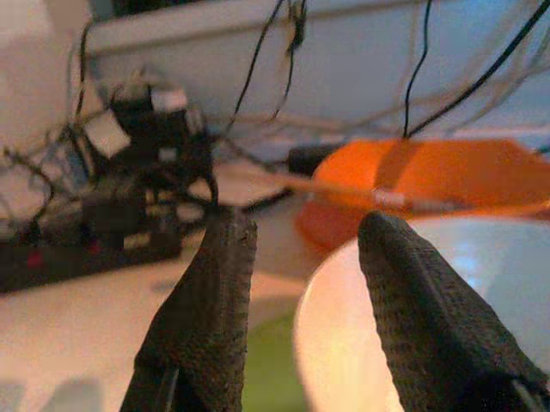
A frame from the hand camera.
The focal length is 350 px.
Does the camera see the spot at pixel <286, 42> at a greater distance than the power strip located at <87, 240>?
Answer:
yes
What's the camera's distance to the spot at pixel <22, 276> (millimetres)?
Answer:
roughly 344 mm
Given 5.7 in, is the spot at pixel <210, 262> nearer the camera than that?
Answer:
yes
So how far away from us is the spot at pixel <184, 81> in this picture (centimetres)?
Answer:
roughly 57.8 cm
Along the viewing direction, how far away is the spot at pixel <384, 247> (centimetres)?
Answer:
roughly 8.2 cm
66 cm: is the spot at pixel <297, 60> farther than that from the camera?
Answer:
no
